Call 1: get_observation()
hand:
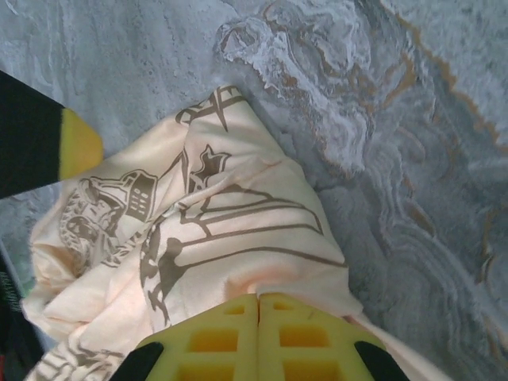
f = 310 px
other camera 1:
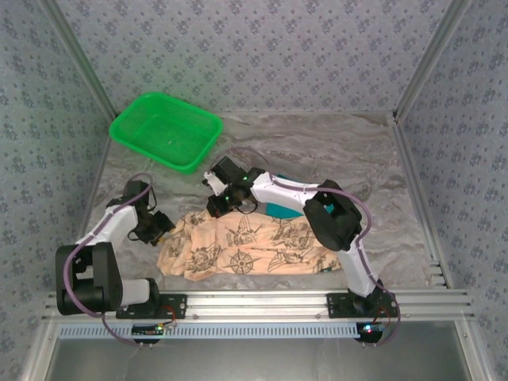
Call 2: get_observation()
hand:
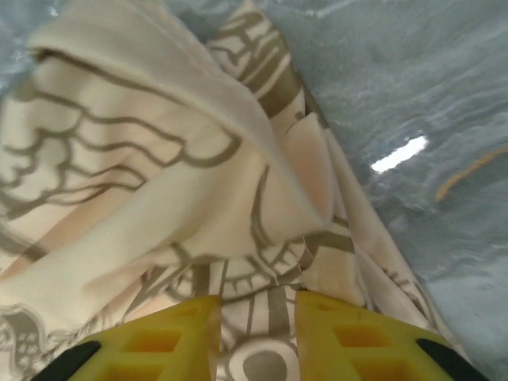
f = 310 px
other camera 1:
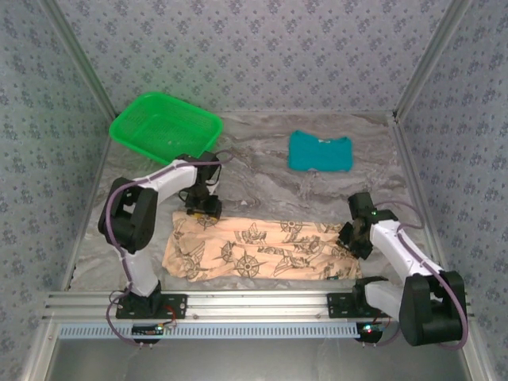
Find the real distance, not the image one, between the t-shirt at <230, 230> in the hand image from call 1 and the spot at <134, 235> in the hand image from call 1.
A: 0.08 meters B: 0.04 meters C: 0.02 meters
A: 0.08 meters
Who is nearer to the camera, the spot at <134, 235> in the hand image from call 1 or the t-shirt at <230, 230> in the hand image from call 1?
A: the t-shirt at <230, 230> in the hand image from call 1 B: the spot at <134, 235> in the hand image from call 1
A: the t-shirt at <230, 230> in the hand image from call 1
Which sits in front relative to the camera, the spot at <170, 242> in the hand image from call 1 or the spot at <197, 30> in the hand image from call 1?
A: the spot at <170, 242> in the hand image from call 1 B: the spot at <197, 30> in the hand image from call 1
A: the spot at <170, 242> in the hand image from call 1
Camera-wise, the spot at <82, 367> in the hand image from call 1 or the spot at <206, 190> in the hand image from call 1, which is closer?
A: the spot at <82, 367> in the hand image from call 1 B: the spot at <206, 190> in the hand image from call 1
B: the spot at <206, 190> in the hand image from call 1
